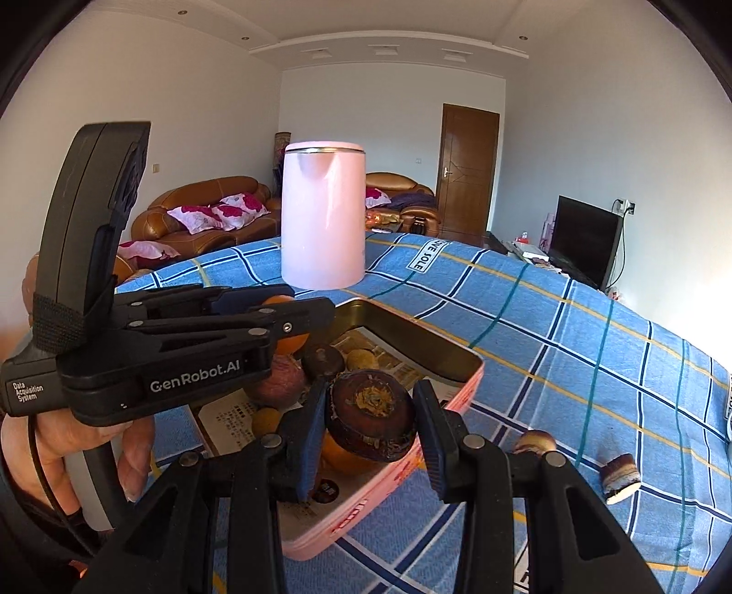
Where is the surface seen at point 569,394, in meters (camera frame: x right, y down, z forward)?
(0.210, 0.083, 0.232)

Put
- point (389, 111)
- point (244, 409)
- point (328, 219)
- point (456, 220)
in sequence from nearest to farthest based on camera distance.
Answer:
point (244, 409) → point (328, 219) → point (389, 111) → point (456, 220)

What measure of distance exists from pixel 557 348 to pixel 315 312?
307mm

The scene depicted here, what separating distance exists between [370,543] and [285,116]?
16.304 ft

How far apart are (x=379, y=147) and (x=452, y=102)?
4.461ft

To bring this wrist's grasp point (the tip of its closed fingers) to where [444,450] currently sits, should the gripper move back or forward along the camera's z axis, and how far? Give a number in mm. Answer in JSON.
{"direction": "back", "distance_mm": 57}

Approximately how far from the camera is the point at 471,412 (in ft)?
0.719

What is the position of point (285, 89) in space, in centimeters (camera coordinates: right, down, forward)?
(-135.4, -365.7, 331.1)

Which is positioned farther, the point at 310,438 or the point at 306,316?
the point at 306,316

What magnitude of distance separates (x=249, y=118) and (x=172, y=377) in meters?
4.337

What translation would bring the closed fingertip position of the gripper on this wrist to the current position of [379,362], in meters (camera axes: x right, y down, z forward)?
(0.009, 0.010, 0.142)

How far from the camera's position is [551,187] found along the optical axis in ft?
6.672

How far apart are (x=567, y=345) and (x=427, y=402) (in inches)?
12.13

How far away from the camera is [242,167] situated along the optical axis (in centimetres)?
319.8

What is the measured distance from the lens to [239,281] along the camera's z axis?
41.3 centimetres

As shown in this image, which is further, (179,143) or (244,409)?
(179,143)

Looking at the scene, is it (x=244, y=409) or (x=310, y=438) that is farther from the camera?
(x=244, y=409)

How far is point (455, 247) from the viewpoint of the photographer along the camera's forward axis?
44.8cm

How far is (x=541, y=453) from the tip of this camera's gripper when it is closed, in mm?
129

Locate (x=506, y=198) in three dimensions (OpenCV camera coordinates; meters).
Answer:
(1.884, -1.600, 3.297)

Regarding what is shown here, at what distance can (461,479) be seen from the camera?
0.209 feet

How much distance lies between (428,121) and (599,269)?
344.7 cm

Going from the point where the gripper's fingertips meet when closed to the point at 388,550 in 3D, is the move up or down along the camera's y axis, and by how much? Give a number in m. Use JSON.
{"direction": "down", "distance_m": 0.099}

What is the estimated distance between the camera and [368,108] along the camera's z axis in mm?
3383

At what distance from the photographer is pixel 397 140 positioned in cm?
357.8

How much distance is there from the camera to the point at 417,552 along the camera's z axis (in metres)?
0.117

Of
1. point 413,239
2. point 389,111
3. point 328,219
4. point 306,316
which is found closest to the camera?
point 306,316
